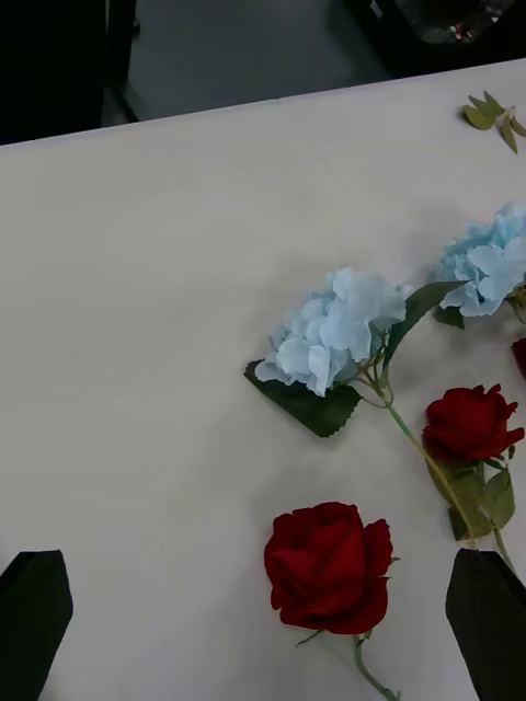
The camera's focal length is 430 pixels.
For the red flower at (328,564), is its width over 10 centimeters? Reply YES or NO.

NO.

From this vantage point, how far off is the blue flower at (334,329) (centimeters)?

30.4 centimeters.

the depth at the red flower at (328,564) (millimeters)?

274 millimeters.

